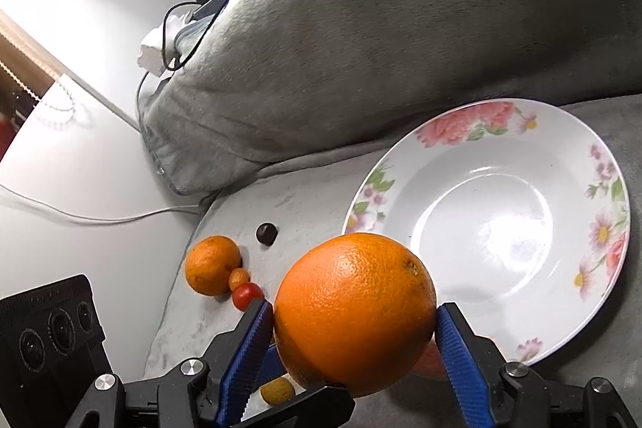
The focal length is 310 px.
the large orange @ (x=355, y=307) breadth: 0.059 m
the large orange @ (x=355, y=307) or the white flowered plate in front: the large orange
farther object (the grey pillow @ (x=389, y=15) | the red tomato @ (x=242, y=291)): the red tomato
